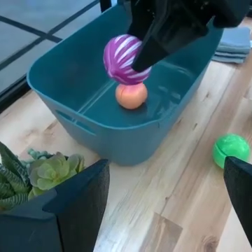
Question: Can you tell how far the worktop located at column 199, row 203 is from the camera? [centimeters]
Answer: Maybe 29.5 cm.

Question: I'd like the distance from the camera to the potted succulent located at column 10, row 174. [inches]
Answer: Somewhere near 8.9 in.

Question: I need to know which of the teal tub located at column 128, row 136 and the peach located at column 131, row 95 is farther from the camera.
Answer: The peach, it's more distant.

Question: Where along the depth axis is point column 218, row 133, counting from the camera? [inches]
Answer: 14.2 in from the camera.

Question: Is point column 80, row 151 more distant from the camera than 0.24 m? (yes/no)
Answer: yes

